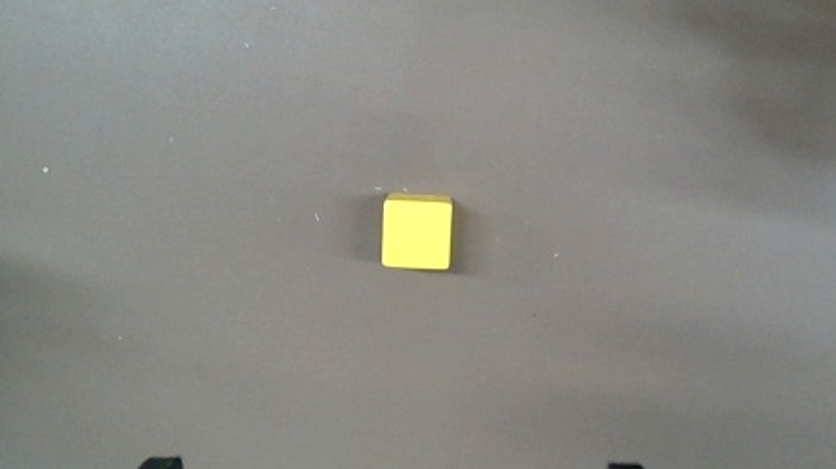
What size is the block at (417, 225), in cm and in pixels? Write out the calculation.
Real size ≈ 5.3 cm
Opposite edges: (415, 267), (419, 195)
Size in pixels = √((419 - 415)² + (267 - 195)²) = 72 px
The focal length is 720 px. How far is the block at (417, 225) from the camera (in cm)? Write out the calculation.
Distance from the camera = focal length × real size / size in pixels = 720 × 5.3 / 72 = 53.0 cm
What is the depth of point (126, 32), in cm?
55.4
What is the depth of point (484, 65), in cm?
55.6
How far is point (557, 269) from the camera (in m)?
0.579
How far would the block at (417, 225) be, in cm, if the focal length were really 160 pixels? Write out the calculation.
Distance from the camera = focal length × real size / size in pixels = 160 × 5.3 / 72 = 11.8 cm
